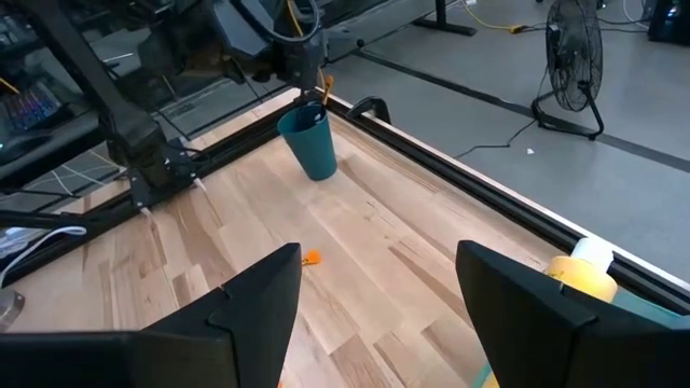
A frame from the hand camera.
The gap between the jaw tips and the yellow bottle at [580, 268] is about 9.3 inches.
